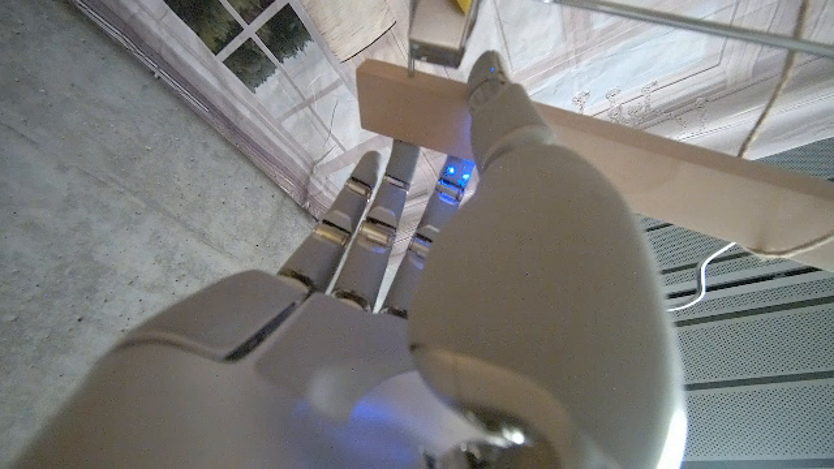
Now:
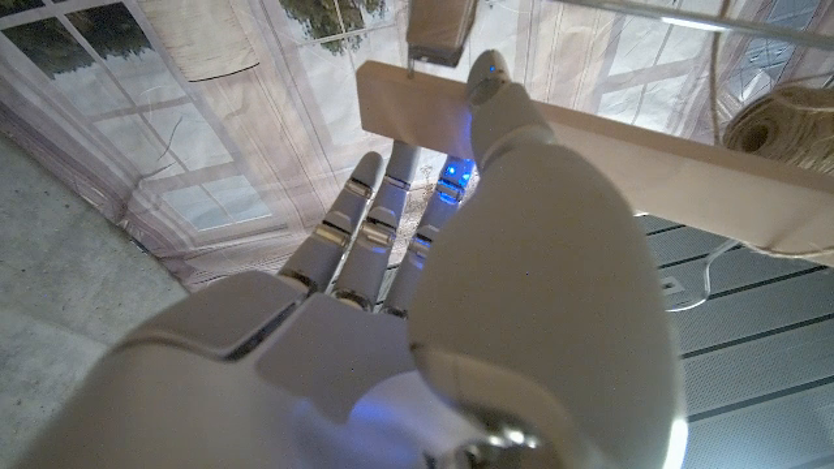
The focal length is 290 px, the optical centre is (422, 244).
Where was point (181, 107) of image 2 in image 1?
[337, 90]
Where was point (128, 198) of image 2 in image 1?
[307, 183]
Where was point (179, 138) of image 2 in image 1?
[337, 121]
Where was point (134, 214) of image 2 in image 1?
[313, 196]
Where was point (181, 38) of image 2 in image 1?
[331, 20]
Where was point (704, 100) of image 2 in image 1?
out of view
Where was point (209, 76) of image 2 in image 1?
[355, 51]
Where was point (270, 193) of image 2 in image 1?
hidden
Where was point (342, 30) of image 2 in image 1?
out of view
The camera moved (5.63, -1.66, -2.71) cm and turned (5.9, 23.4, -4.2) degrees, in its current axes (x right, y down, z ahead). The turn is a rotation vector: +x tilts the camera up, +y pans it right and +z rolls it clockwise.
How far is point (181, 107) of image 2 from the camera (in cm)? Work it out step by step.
Match in image 1: (337, 90)
Lens distortion: small, but non-square pixels can throw off triangulation
Estimated depth ≈ 47.3 cm
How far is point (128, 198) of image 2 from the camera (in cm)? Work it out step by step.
Match in image 1: (307, 183)
Lens distortion: small
With the camera's turn undone = (307, 183) rotated by (-5.9, -23.4, 4.2) degrees = (143, 185)
Parallax in x = 143 − 128 = 15 px
Pixels from centre = 143 − 422 = -279 px
Depth = (focal length × move right − pixels from centre × move ahead) ÷ parallax = (290 × 5.63 − (-279) × (-2.71)) ÷ 15 = (1632.7 − 756.09) ÷ 15 = 876.61 ÷ 15 = 58.4 cm
